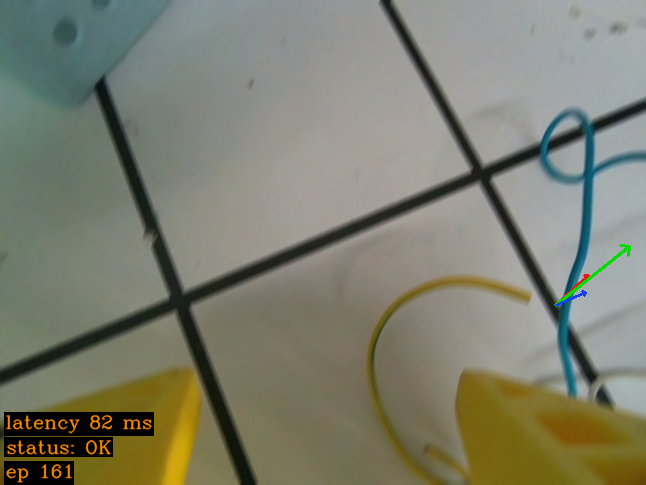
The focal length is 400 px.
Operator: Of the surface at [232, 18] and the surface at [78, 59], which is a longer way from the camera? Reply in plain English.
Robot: the surface at [232, 18]
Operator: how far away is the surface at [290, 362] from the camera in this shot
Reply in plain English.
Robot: I'd say 4.4 in.
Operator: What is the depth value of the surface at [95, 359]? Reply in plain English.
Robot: About 4.2 in from the camera.
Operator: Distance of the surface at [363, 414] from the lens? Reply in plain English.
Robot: About 4.3 in.
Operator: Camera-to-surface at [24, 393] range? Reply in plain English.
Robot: 4.1 in or so.
